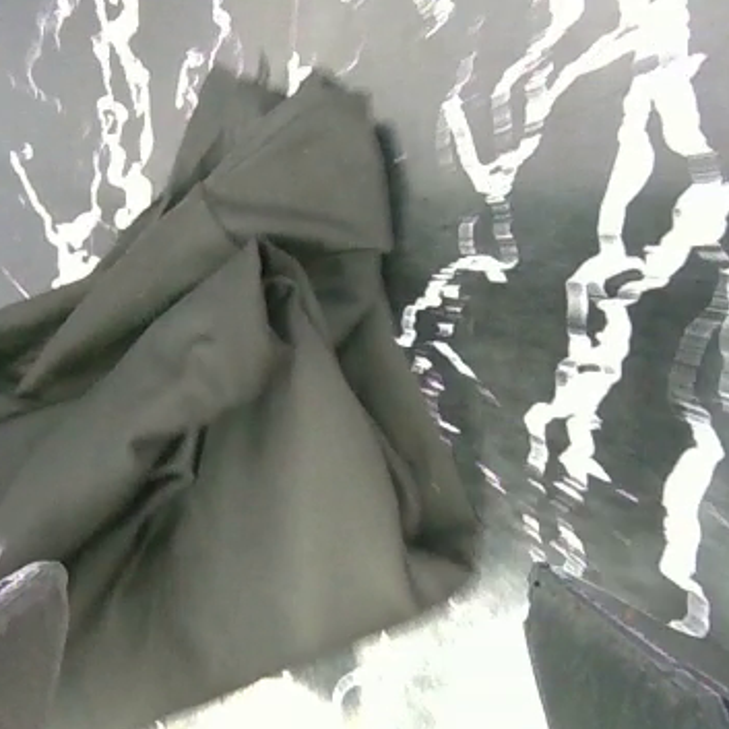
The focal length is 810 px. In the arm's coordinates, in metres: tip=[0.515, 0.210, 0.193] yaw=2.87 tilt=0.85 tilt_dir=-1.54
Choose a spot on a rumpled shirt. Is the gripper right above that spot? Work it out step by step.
Rumpled shirt: pixel (209, 411)
Spot straight below the gripper: (443, 502)
Offset right in the image: about -0.057 m
Offset up in the image: about 0.034 m
Image right, in the arm's axes = (cos(yaw), sin(yaw)) = (cos(2.87), sin(2.87)) = (-0.963, 0.268)
Image up, in the arm's axes = (-sin(yaw), cos(yaw)) = (-0.268, -0.963)
Move = offset right * image right + offset up * image up = -0.057 * (-0.963, 0.268) + 0.034 * (-0.268, -0.963) = (0.046, -0.048) m
Goal = tip + move = (0.515, 0.210) + (0.046, -0.048) = (0.561, 0.162) m
Length of the move = sqrt(0.046^2 + (-0.048)^2) = 0.066 m
Lined up (within 0.02 m)? 0.066 >= 0.02, so no
